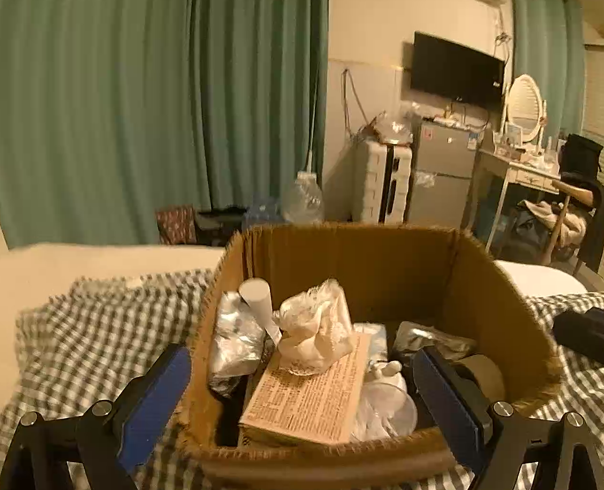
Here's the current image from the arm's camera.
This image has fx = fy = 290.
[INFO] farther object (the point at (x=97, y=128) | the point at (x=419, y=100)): point at (x=419, y=100)
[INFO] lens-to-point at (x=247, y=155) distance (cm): 202
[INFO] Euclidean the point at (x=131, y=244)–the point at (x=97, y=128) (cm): 58
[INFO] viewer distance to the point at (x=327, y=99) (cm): 180
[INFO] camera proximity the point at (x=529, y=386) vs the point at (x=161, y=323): point at (x=529, y=386)
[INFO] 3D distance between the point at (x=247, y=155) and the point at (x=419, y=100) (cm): 126
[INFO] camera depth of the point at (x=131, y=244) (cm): 125
